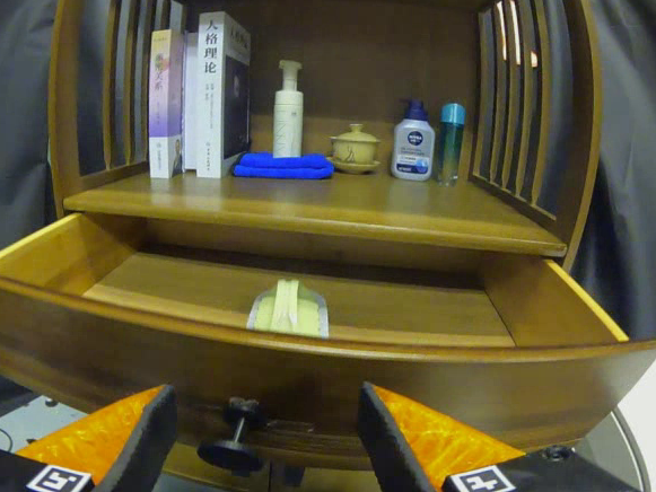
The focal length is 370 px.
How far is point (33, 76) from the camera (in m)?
0.722
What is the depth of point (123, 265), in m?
0.440
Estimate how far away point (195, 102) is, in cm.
46.2
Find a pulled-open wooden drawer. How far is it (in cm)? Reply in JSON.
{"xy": [119, 318], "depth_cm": 15.6}
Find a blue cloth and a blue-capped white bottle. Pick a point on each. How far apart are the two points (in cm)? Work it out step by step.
Blue cloth: pixel (260, 166), depth ~ 48.3 cm
Blue-capped white bottle: pixel (410, 166), depth ~ 51.4 cm
Difference across the image ~ 22.1 cm
Depth difference = 51.4 - 48.3 = 3.1 cm
Distance = sqrt(difference across the image**2 + depth difference**2) = sqrt(22.1**2 + 3.1**2) = 22.3 cm
